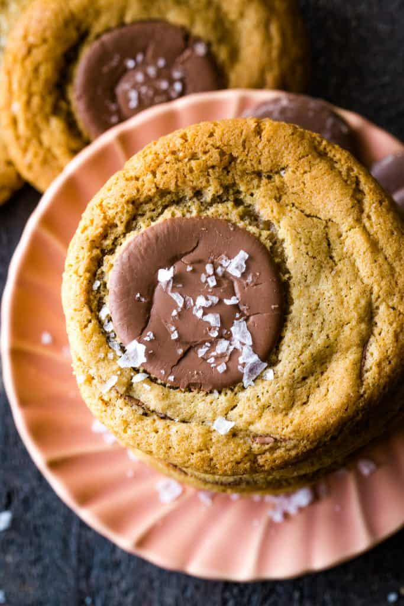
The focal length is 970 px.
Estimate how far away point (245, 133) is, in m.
0.17
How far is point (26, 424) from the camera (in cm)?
20.3
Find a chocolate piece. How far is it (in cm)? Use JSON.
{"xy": [197, 302], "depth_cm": 16.9}
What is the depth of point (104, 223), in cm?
17.2
